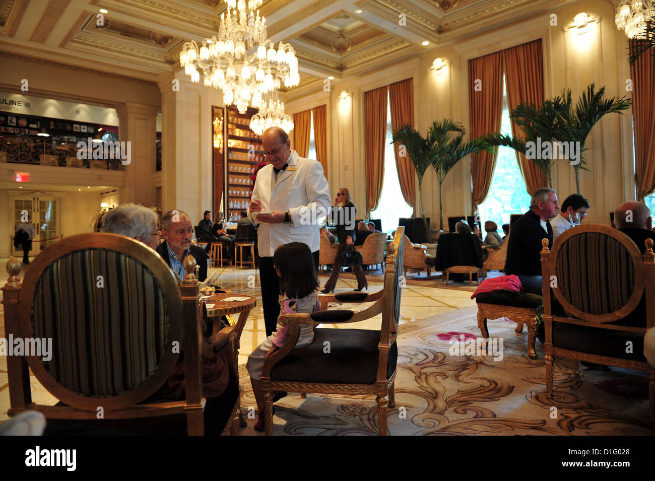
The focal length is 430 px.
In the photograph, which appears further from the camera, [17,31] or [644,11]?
[17,31]

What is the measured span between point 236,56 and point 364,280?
421 centimetres

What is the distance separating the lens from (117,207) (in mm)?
1720

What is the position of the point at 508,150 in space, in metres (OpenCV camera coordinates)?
(3.76, -1.87, 8.99)

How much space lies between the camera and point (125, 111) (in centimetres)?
1236

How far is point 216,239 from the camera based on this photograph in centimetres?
1020

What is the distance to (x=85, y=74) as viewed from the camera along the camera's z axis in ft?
37.9

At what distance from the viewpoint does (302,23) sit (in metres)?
8.75

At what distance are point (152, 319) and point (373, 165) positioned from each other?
10.6 m

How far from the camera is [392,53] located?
10445mm

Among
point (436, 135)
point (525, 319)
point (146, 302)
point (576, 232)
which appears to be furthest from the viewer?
point (436, 135)

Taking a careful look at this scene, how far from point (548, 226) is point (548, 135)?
4.23 m

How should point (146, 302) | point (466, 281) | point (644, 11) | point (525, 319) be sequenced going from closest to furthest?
1. point (146, 302)
2. point (525, 319)
3. point (644, 11)
4. point (466, 281)

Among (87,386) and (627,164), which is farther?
(627,164)

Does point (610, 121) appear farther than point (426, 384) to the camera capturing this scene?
Yes

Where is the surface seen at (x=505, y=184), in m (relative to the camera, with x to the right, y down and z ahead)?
(3.73, -1.18, 9.09)

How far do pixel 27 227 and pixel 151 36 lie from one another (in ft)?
21.7

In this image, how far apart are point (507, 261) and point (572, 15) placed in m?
6.76

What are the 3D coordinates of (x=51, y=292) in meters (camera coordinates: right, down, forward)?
(-0.69, 0.13, 1.09)

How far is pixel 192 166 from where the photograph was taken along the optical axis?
11680 millimetres

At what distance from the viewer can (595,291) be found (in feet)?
6.95

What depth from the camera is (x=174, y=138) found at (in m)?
11.4

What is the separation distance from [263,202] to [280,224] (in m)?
0.20
